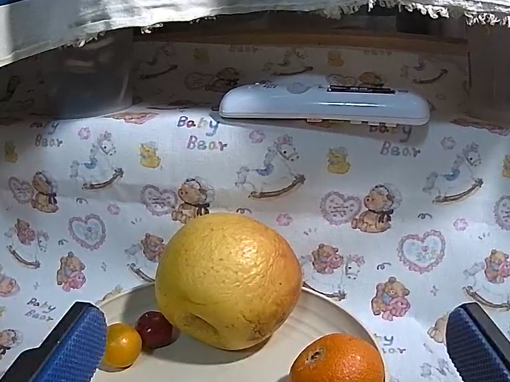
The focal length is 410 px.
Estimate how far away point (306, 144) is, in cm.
27.6
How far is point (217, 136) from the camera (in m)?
0.28
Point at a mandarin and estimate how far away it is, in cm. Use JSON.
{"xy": [336, 378], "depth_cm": 18.3}
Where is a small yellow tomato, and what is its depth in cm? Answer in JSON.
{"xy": [122, 346], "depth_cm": 22.6}
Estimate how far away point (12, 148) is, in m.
0.29
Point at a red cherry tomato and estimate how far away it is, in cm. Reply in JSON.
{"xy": [152, 329], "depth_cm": 25.1}
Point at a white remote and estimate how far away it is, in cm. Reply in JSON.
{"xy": [326, 102], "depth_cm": 26.0}
